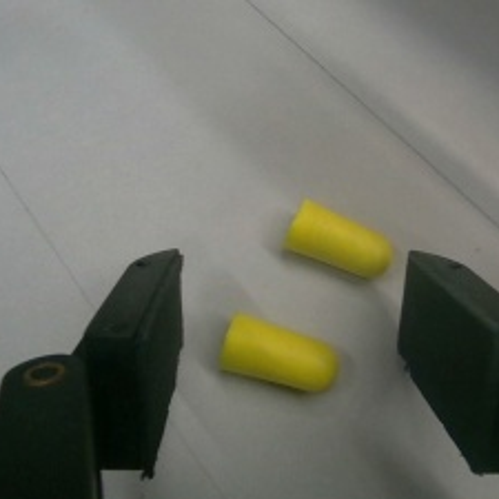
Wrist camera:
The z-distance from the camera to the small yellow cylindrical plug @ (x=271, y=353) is 9.8 cm.
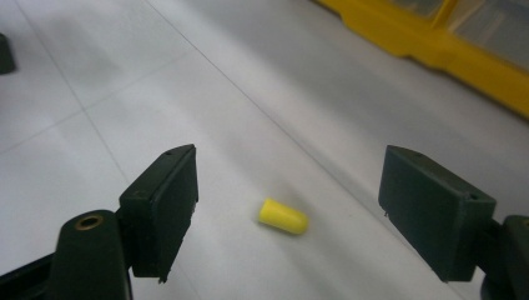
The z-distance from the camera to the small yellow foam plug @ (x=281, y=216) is 13.4 cm.
